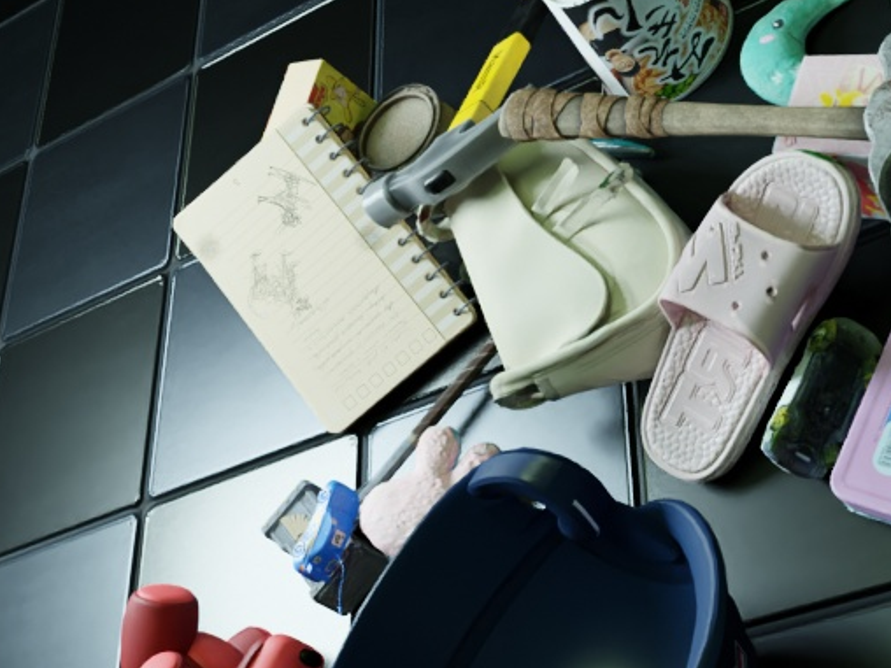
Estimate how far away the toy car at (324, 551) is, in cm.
115.6
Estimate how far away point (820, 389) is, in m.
1.016
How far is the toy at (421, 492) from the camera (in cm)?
116.2
